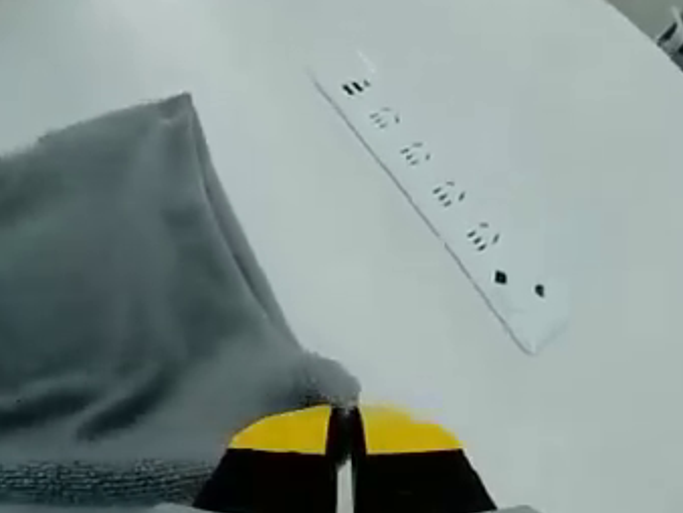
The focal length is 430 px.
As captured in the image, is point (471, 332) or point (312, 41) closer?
point (471, 332)

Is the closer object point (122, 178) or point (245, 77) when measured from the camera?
point (122, 178)

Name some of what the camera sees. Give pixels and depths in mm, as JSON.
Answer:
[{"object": "long white power strip", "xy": [455, 200], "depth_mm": 316}]

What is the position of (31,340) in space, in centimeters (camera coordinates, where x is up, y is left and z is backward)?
(-5.9, 19.7, -21.7)

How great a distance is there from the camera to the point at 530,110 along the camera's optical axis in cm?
37.7

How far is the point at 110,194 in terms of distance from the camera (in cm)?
27.1

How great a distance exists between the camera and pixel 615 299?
298 mm

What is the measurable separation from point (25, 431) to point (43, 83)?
0.318 metres

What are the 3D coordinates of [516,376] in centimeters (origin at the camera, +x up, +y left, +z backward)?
(-8.3, -11.7, -26.3)

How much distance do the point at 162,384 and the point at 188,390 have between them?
1.6 centimetres

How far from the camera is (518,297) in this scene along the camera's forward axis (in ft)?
0.945

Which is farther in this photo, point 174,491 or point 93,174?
point 93,174

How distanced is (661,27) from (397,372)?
237.7 centimetres

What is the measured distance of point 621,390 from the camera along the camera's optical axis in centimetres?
26.5

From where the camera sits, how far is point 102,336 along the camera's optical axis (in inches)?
8.97

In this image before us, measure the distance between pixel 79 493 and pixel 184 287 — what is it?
0.149m

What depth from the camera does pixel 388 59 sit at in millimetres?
379

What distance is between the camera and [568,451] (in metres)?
0.243
